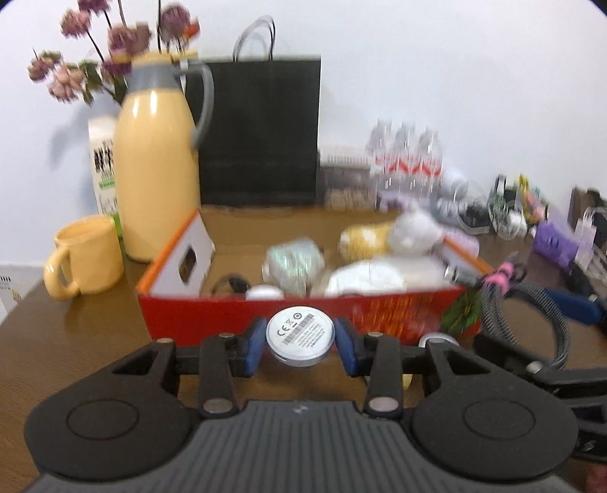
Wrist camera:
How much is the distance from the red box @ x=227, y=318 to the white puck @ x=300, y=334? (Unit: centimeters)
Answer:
8.6
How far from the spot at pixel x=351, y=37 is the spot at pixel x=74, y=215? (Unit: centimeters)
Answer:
83.8
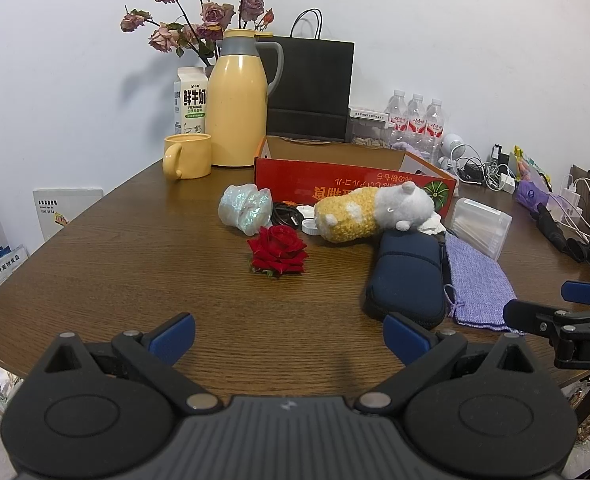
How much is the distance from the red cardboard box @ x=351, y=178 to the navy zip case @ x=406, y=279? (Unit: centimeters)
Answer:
22.2
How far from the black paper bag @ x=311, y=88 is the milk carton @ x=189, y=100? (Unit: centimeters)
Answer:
30.9
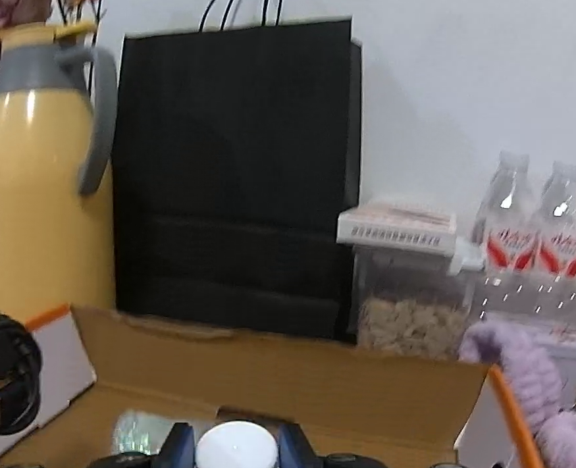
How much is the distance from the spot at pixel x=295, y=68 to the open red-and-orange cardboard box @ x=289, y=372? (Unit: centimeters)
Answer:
27.3
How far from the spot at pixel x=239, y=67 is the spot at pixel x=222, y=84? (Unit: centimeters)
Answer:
2.5
